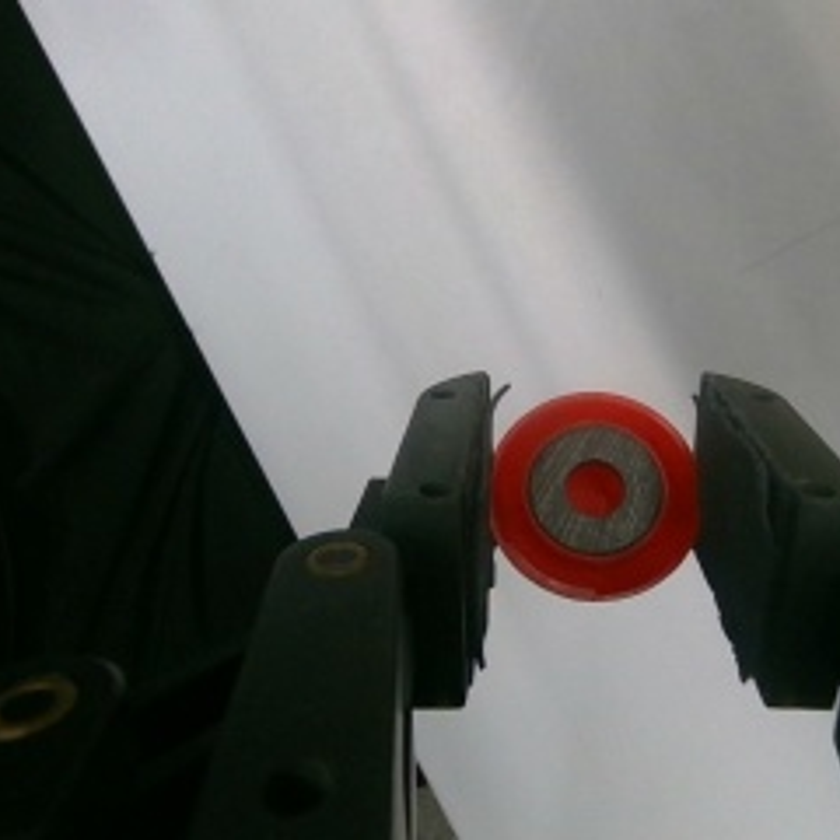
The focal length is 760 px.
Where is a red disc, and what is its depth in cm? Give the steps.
Position in the image: (582, 575)
Opposite edges: (595, 393), (595, 600)
Span in the image = 600 - 393 = 207 px
Physical span ≈ 2.6 cm
Depth = focal length * physical span / span in the image = 760 * 2.6 / 207 = 9.5 cm
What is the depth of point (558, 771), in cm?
31.6
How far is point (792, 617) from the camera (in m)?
0.076
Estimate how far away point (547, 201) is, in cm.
30.9
